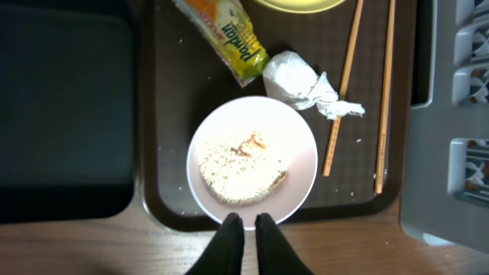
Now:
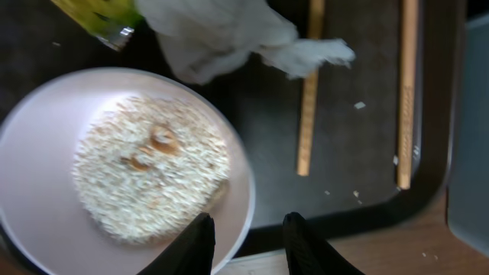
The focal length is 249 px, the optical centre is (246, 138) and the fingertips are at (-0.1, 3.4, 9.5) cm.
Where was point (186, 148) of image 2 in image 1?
[269, 148]
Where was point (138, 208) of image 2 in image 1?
[237, 180]
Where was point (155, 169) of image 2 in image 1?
[251, 157]
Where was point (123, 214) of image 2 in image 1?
[227, 182]
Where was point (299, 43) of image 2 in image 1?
[339, 102]
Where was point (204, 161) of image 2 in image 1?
[277, 158]
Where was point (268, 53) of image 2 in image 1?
[321, 105]
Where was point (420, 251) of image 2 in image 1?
[384, 240]
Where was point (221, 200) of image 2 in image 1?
[282, 183]
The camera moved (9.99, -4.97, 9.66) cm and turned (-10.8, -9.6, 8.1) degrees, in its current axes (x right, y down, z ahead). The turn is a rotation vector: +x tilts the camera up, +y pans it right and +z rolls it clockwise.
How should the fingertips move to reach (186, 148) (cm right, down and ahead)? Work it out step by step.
Match in image 1: (269, 148)
Lens distortion: small
With the camera's turn undone = (269, 148) rotated by (10.8, 9.6, -8.1) degrees = (310, 94)
Parallax in x = 310 - 186 = 124 px
Pixels from centre = 310 - 246 = 64 px
Depth = (focal length * move right - pixels from centre * move ahead) / parallax = (249 * 9.99 - 64 * 9.66) / 124 = (2487.51 - 618.24) / 124 = 1869.27 / 124 = 15.1 cm
Right of the camera = (x - centre x) * depth / focal length = (186 - 246) * 15.1 / 249 = -3.6 cm
Down from the camera = (y - centre y) * depth / focal length = (148 - 138) * 15.1 / 249 = 0.6 cm
Offset = (right, down, depth) - fingertips = (-3.6, 0.6, 15.1) - (-0.1, 3.4, 9.5) = (-3.5, -2.8, 5.6) cm
Between the fingers? no
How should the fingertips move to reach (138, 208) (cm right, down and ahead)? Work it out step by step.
Match in image 1: (237, 180)
Lens distortion: small
With the camera's turn undone = (237, 180) rotated by (10.8, 9.6, -8.1) degrees = (281, 131)
Parallax in x = 281 - 138 = 143 px
Pixels from centre = 281 - 246 = 35 px
Depth = (focal length * move right - pixels from centre * move ahead) / parallax = (249 * 9.99 - 35 * 9.66) / 143 = (2487.51 - 338.1) / 143 = 2149.41 / 143 = 15.0 cm
Right of the camera = (x - centre x) * depth / focal length = (138 - 246) * 15.0 / 249 = -6.5 cm
Down from the camera = (y - centre y) * depth / focal length = (208 - 138) * 15.0 / 249 = 4.2 cm
Offset = (right, down, depth) - fingertips = (-6.5, 4.2, 15.0) - (-0.1, 3.4, 9.5) = (-6.4, 0.8, 5.5) cm
Between the fingers? no
